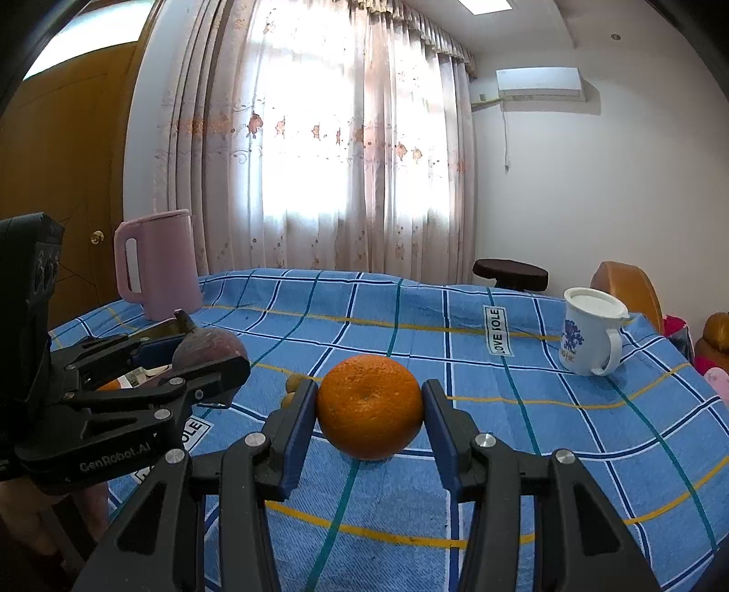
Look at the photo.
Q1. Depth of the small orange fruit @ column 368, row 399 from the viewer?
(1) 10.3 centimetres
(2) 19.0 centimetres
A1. 1

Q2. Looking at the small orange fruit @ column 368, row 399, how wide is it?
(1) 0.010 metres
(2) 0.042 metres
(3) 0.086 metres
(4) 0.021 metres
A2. 2

